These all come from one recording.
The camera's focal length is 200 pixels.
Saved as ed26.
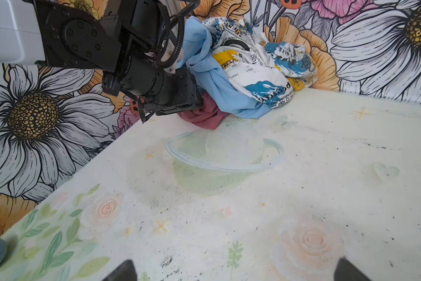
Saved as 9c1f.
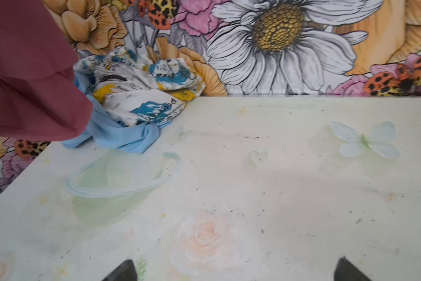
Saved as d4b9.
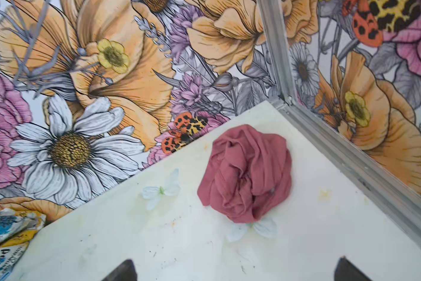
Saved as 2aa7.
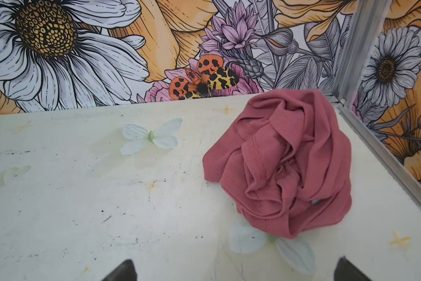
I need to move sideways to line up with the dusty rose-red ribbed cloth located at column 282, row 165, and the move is 2.0 in to the right.
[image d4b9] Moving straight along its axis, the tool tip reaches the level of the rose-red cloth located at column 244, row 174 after 8.9 in.
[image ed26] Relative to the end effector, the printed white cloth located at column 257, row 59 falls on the right.
